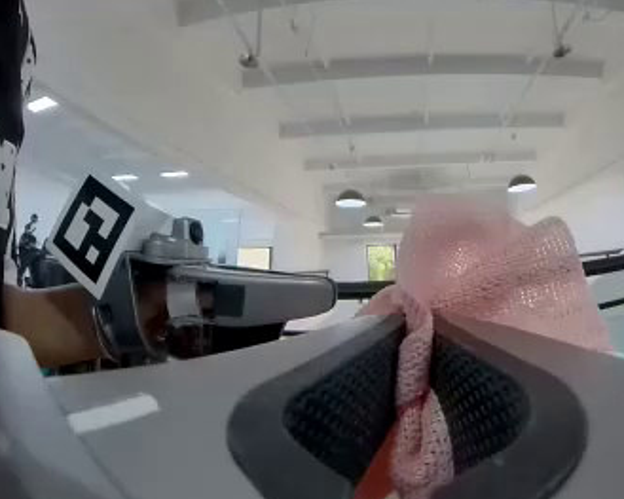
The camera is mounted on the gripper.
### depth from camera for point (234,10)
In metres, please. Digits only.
2.48

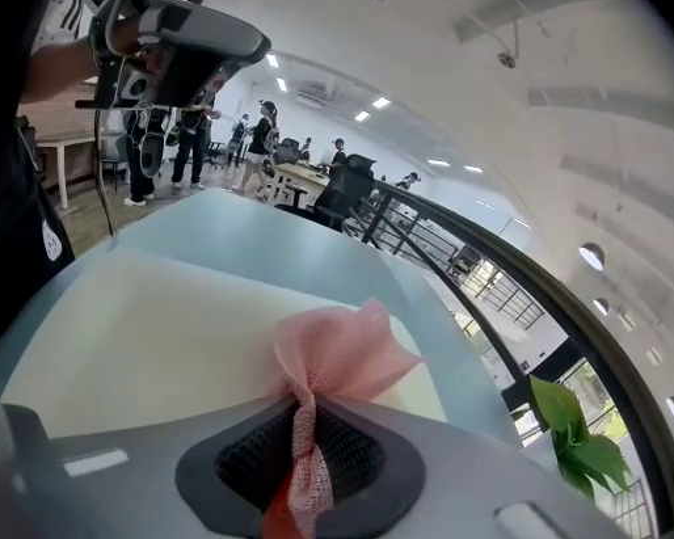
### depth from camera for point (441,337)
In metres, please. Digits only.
0.42

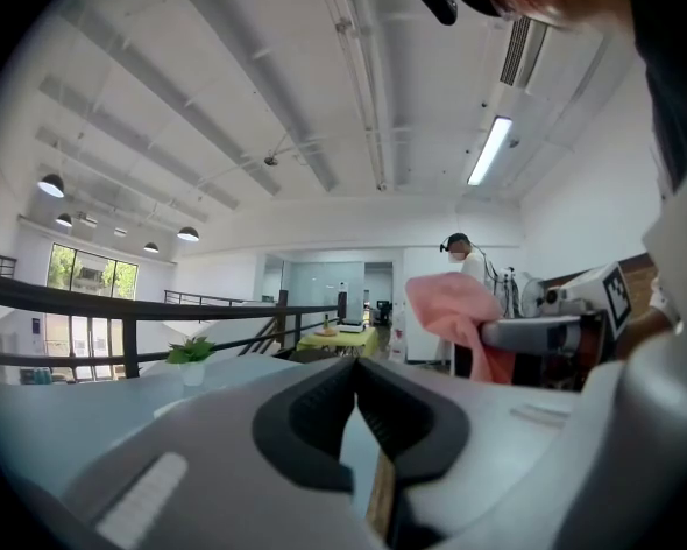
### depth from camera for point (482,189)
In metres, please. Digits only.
2.90

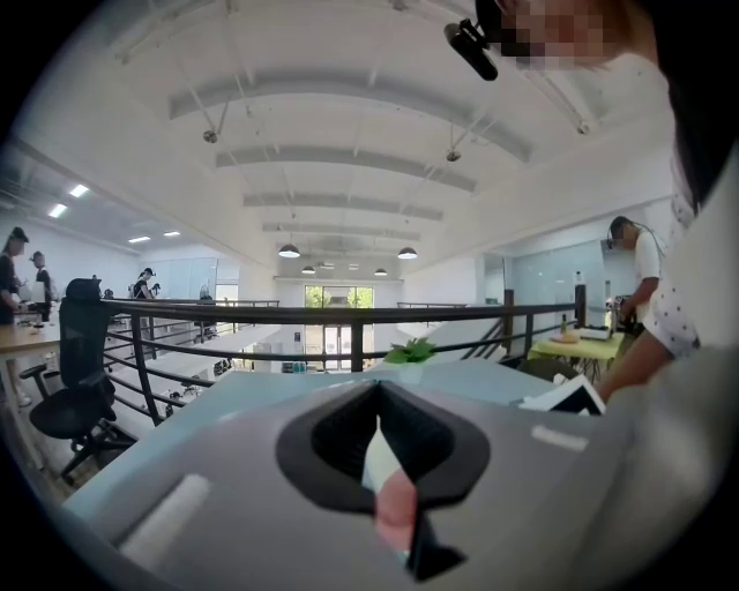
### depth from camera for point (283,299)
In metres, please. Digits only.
6.25

